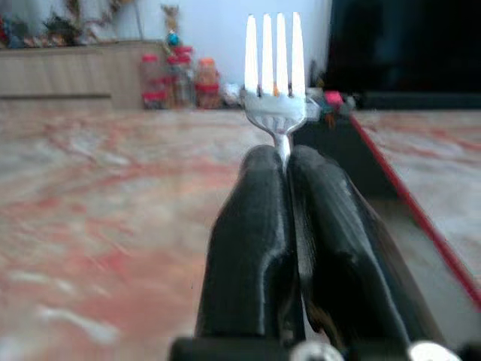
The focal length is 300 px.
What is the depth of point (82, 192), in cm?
44.0
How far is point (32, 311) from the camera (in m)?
0.246
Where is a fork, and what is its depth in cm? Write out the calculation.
Pixel: (276, 112)
Endpoints: (246, 92), (304, 92)
Size in pixels = 304 - 246 = 58 px
Real size ~ 2.3 cm
Distance from the camera = focal length * real size / size in pixels = 300 * 2.3 / 58 = 11.9 cm
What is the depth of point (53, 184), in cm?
46.9
